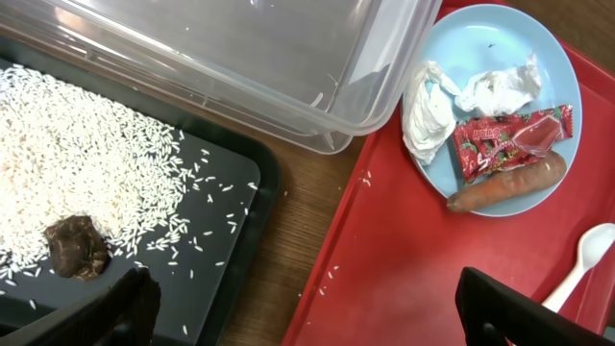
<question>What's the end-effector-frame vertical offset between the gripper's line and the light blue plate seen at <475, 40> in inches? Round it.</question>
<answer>2 inches up</answer>
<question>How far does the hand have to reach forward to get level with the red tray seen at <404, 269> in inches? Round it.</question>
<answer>5 inches</answer>
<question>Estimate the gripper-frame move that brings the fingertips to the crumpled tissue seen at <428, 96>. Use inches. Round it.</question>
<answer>4 inches to the right, 1 inch up, 7 inches forward</answer>
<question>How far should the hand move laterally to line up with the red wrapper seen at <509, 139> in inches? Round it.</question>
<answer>7 inches to the right</answer>
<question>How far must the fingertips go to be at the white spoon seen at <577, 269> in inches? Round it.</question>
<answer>13 inches</answer>
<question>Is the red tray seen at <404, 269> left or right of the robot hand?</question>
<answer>right</answer>
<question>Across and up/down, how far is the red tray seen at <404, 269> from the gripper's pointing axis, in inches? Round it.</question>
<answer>3 inches to the right; 5 inches down</answer>
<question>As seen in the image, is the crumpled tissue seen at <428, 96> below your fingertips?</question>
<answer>no</answer>
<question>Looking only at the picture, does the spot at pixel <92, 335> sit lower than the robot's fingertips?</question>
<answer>yes</answer>
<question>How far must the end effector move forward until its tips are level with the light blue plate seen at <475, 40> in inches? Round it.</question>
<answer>9 inches</answer>
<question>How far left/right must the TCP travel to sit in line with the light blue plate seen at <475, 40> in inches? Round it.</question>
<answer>6 inches to the right</answer>
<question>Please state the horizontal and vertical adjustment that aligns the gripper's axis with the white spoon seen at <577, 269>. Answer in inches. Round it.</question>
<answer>10 inches to the right; 6 inches down</answer>
